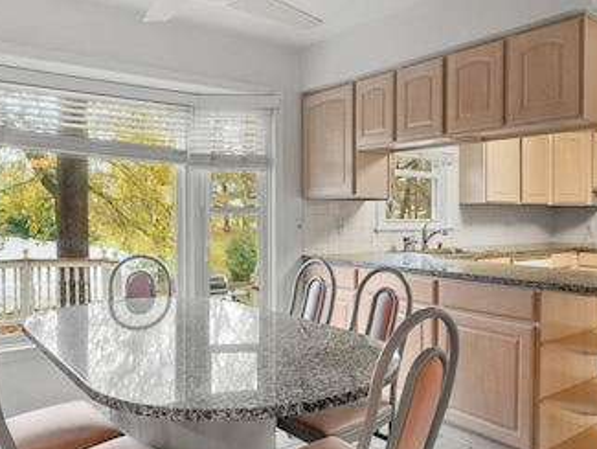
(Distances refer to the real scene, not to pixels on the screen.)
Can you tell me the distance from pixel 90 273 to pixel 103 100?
1.12 metres

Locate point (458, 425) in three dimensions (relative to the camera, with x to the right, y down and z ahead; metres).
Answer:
(0.90, 1.12, 2.98)

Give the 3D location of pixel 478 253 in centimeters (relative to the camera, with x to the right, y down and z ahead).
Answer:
(159, 25, 463)

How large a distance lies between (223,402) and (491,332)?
1804 millimetres

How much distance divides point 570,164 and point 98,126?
14.7 feet

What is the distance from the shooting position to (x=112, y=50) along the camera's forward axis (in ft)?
11.2

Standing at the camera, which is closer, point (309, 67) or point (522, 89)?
point (522, 89)

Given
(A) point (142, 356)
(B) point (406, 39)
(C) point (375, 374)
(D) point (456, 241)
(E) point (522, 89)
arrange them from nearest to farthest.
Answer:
(C) point (375, 374), (A) point (142, 356), (E) point (522, 89), (B) point (406, 39), (D) point (456, 241)

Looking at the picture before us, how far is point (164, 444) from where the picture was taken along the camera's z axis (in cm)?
193

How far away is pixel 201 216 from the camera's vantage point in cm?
398

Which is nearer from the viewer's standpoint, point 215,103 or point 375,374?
point 375,374

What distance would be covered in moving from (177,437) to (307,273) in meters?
2.29

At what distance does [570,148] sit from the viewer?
541cm

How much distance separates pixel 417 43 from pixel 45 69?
221 cm

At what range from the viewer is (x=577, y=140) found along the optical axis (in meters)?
5.45

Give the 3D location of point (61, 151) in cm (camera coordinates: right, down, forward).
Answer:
(-143, -45, 350)

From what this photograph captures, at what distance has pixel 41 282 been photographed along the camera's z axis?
356cm

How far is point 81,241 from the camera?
12.0 ft

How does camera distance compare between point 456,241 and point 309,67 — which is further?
point 456,241

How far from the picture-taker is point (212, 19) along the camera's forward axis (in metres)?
3.53

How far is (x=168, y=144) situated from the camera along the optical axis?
390cm

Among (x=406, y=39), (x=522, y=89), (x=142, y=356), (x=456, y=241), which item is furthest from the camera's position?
(x=456, y=241)

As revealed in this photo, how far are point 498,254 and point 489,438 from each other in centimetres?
220
